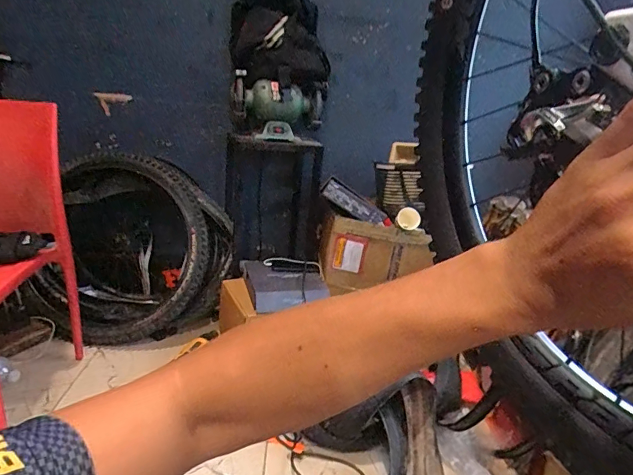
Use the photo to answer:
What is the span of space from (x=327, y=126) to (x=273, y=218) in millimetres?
436

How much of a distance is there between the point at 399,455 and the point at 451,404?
0.958ft

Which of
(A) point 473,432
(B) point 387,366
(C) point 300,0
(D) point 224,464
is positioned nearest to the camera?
(B) point 387,366

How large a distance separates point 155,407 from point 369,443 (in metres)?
1.039

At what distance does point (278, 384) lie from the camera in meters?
0.278

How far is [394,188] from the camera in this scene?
1.548 metres

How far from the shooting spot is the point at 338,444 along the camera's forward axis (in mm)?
1153

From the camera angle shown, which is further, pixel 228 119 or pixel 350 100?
pixel 350 100

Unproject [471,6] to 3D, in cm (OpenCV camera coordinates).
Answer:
(19.1, -28.3, 52.9)

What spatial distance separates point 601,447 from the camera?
0.368 m

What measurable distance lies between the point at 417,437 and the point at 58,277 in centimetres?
125.0

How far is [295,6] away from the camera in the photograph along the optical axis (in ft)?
4.440

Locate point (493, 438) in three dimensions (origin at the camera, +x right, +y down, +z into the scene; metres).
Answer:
(0.490, 0.556, 1.196)

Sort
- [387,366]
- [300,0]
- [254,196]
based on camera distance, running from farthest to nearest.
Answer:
[254,196] > [300,0] > [387,366]

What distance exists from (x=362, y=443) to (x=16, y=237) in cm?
102.6

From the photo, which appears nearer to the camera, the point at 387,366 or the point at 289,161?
the point at 387,366

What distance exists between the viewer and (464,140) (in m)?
0.562

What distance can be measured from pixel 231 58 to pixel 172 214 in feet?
2.025

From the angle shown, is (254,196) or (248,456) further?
(254,196)

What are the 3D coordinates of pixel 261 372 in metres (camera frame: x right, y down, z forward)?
(-0.036, 0.087, 0.278)

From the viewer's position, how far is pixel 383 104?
5.796 feet

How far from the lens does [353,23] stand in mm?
1494

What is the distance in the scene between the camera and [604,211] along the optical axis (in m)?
0.192
